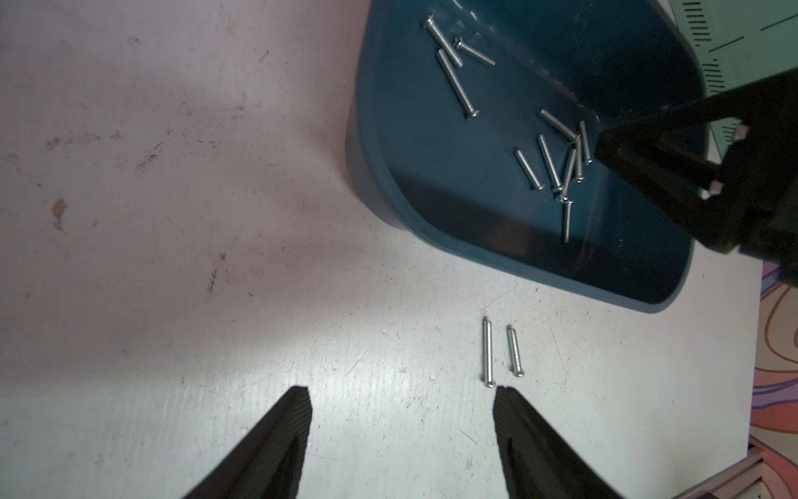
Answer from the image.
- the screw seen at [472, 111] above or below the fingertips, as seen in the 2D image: above
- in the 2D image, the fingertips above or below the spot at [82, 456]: above
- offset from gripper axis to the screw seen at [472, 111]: right 4.7 centimeters and up 7.9 centimeters
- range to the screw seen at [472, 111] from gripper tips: 16.1 centimeters
